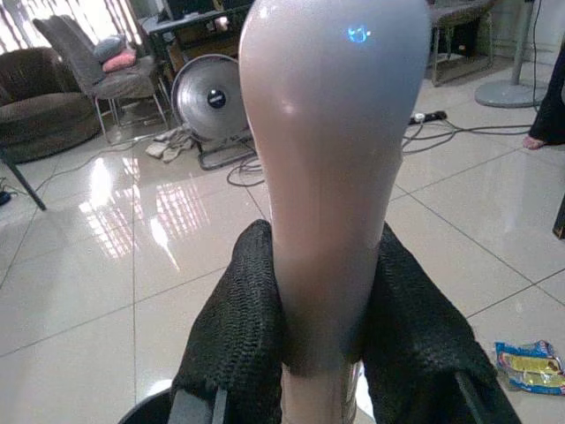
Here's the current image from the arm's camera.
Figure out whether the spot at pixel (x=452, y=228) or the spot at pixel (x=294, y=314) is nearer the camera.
spot at pixel (x=294, y=314)

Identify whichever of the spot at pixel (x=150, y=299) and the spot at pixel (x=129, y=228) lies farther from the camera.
spot at pixel (x=129, y=228)

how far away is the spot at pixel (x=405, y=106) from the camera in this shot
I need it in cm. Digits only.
7.2

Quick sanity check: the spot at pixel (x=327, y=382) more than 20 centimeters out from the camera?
no

